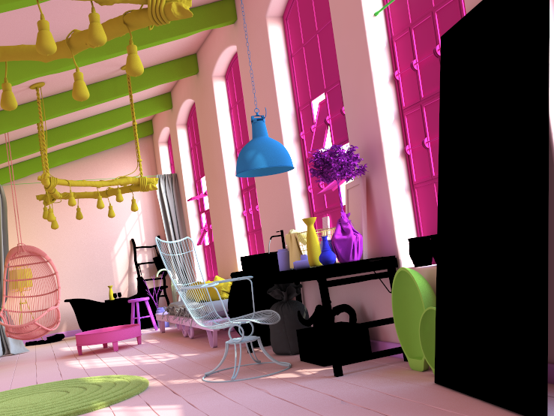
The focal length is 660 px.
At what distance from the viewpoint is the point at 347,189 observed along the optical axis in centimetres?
577

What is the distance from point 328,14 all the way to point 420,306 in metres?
3.03

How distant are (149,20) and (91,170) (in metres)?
10.2

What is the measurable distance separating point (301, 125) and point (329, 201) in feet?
3.18

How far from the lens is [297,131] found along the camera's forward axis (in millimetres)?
7231

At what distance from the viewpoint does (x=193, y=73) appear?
10065mm

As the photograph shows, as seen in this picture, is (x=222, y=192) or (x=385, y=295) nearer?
(x=385, y=295)

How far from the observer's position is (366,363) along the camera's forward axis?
5209mm

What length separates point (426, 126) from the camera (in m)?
4.98

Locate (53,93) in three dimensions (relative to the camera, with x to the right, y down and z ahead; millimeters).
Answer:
(-3037, -1552, 9209)

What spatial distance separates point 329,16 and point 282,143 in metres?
1.46

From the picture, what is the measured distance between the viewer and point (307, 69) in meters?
6.91

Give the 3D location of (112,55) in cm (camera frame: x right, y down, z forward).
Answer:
(-185, -171, 764)

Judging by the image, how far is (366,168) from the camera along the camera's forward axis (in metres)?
5.47

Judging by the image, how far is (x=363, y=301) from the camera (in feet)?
18.9

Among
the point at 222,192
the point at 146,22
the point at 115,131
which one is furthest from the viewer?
the point at 115,131

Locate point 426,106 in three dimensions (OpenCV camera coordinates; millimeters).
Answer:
(1120, -757, 4964)

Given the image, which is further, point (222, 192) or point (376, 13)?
point (222, 192)

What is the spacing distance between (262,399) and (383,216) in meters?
1.79

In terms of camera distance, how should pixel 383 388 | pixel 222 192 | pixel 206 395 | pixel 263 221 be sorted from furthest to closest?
pixel 222 192
pixel 263 221
pixel 206 395
pixel 383 388

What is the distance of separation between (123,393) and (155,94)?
7463 mm

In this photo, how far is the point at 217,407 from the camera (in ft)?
14.3

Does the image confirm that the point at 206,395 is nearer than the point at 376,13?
Yes
